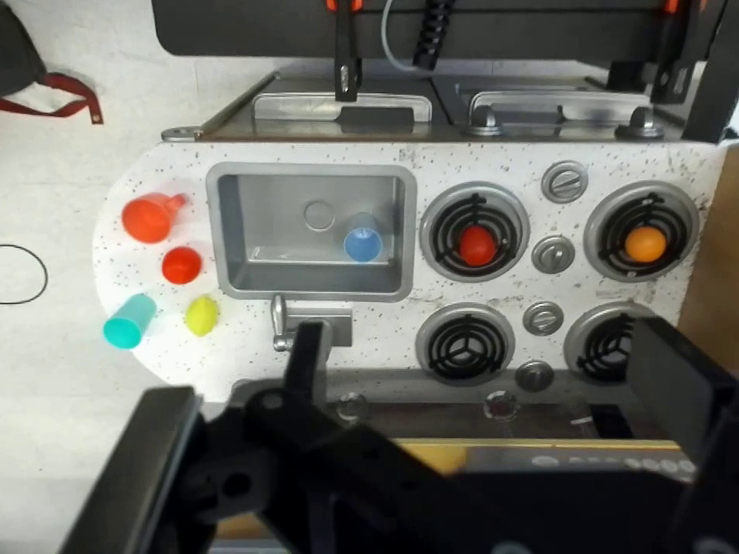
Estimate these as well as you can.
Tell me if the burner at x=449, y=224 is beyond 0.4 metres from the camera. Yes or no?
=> Yes.
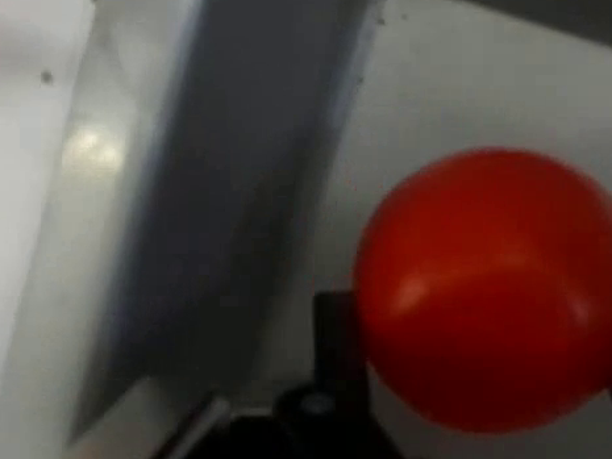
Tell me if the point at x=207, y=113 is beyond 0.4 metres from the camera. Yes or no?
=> No.
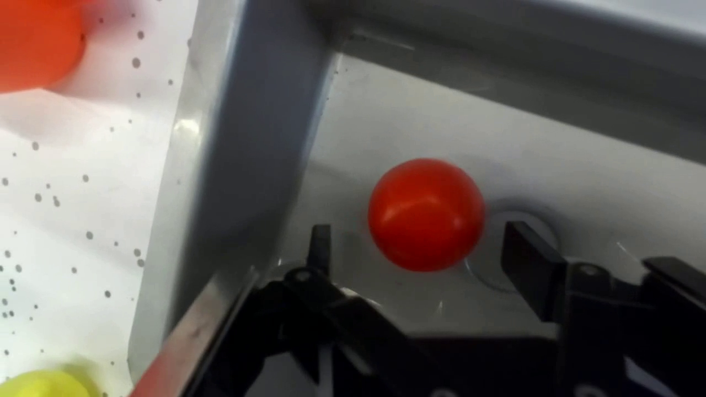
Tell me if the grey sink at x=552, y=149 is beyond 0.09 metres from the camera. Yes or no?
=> Yes.
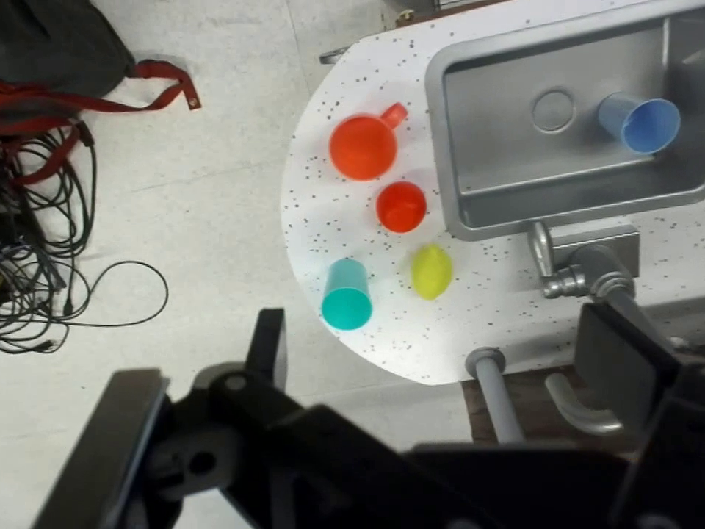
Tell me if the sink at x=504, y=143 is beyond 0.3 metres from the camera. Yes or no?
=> Yes.
